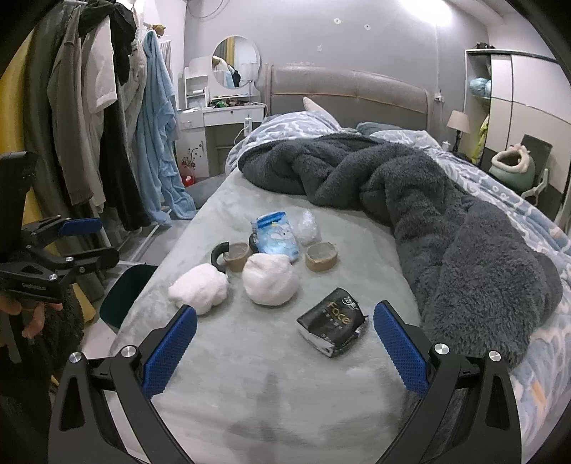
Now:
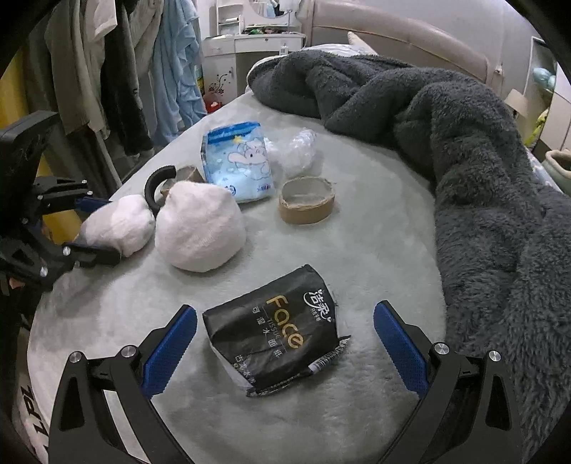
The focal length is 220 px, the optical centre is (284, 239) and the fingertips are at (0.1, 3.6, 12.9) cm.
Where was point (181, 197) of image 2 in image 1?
[265, 262]
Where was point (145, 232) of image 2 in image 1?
[227, 287]
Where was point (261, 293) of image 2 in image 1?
[322, 303]
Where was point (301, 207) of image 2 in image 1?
[322, 261]
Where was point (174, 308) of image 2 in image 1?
[270, 328]
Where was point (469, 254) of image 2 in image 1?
[418, 263]
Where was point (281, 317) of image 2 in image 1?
[335, 311]
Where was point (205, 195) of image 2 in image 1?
[278, 260]
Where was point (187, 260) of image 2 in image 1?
[275, 297]
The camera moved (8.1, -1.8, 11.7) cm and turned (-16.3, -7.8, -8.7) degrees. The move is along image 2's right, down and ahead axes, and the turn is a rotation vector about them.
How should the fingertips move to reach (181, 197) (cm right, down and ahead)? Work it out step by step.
Same point in image 1: (265, 262)
Lens distortion: too large to triangulate
Depth: about 13.1 cm
Right of the camera: about -6.8 cm
Down from the camera: about -2.8 cm
Offset = (right, down, depth) - fingertips = (-6.8, -2.8, 13.1) - (0.1, 3.6, 12.9) = (-6.9, -6.4, 0.2) cm
Between the fingers? no
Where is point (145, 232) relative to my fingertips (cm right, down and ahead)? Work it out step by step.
Same point in image 1: (227, 287)
Lens distortion: too large to triangulate
Depth: about 15.7 cm
Right of the camera: about -11.7 cm
Down from the camera: about -0.6 cm
Offset = (right, down, depth) - fingertips = (-11.7, -0.6, 15.7) - (0.1, 3.6, 12.9) = (-11.8, -4.2, 2.8) cm
Between the fingers? no
